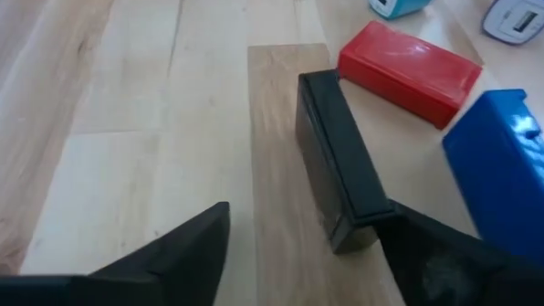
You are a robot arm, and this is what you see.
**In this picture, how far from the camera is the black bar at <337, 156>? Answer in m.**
0.091 metres

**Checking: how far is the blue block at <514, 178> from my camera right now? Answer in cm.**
9.7 centimetres

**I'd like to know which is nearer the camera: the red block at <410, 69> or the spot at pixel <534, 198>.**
the spot at pixel <534, 198>

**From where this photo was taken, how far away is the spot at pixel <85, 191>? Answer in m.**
0.126 metres

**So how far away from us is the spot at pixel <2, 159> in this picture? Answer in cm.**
13.5 centimetres

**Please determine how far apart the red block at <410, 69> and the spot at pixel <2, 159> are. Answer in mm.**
192 millimetres

